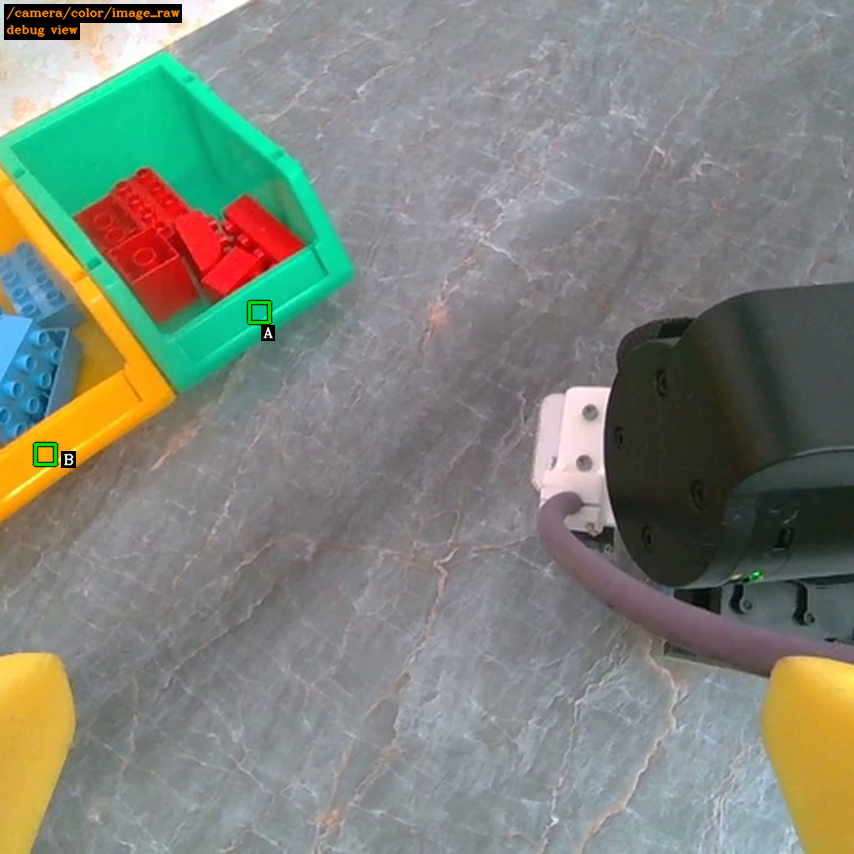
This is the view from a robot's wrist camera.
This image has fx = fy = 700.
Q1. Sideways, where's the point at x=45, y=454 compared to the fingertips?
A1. left: 18.7 cm

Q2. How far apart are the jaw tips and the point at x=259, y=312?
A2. approx. 31.7 cm

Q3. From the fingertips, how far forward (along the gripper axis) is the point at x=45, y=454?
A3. approx. 23.9 cm

